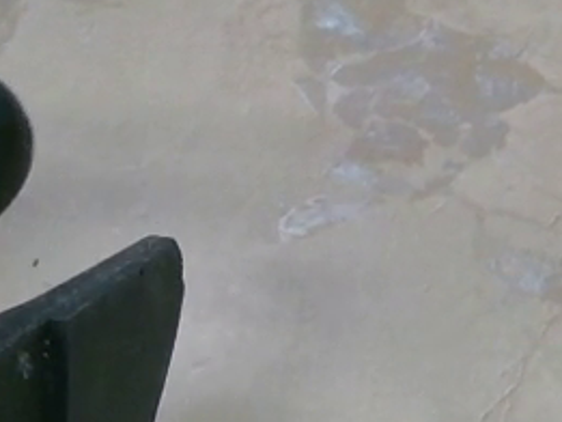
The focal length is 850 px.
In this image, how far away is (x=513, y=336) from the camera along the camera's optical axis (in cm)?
27.8

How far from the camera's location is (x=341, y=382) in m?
0.285

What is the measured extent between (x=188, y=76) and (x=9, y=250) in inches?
3.70

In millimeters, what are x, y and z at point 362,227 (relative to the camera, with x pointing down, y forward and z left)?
(6, 307, -30)

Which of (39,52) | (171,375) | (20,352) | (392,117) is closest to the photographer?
(20,352)

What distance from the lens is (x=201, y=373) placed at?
0.298 metres

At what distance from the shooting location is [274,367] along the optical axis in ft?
0.962

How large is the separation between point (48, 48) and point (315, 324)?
0.561 ft

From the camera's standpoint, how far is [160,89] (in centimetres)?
35.3

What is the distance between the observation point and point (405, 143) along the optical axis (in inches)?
12.51

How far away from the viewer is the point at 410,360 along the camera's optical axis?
0.283m

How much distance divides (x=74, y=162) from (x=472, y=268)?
6.29 inches

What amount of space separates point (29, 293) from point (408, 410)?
144 mm

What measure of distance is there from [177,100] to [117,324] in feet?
0.751

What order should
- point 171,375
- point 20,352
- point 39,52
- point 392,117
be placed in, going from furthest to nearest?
point 39,52
point 392,117
point 171,375
point 20,352

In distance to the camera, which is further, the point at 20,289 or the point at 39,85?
the point at 39,85

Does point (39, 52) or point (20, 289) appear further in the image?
point (39, 52)

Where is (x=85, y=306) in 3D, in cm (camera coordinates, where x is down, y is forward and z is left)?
(1.2, 11.8, 2.5)

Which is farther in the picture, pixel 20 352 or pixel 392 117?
pixel 392 117

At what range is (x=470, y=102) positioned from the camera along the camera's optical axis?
0.319 m

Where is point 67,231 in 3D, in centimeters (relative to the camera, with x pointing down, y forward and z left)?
(0.7, 33.3, 7.7)

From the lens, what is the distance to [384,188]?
12.27 inches

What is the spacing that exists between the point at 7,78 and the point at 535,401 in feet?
0.814
